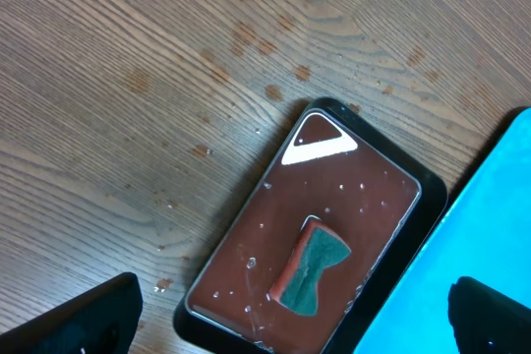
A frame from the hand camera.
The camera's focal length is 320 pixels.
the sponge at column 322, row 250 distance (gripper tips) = 25.7cm
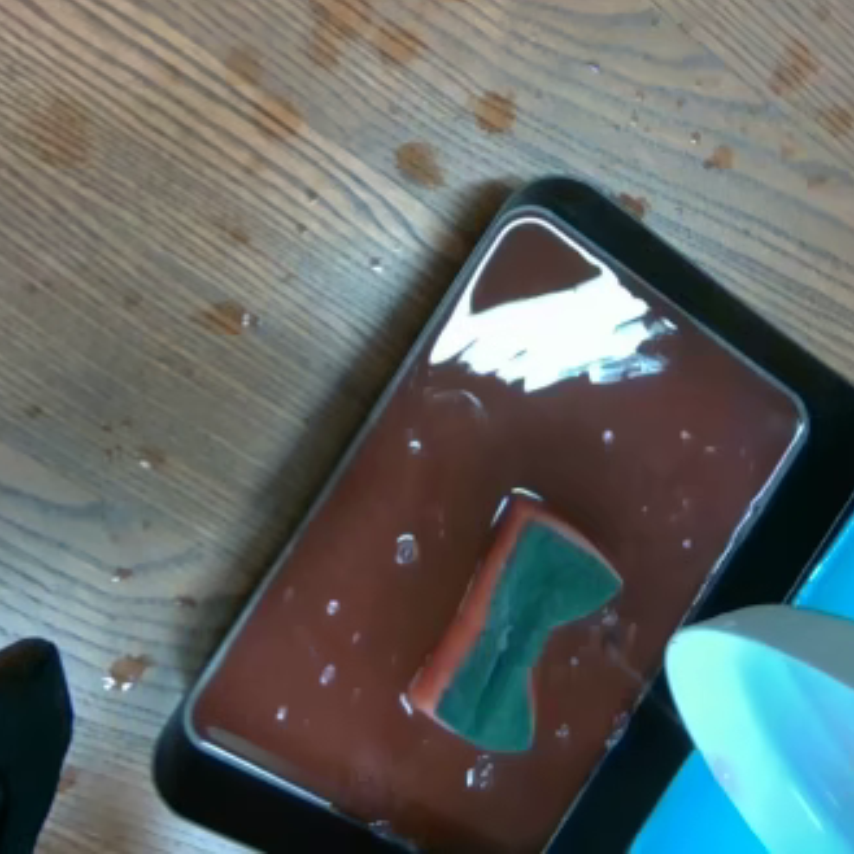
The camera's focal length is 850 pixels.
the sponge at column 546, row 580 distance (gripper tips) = 25.6cm
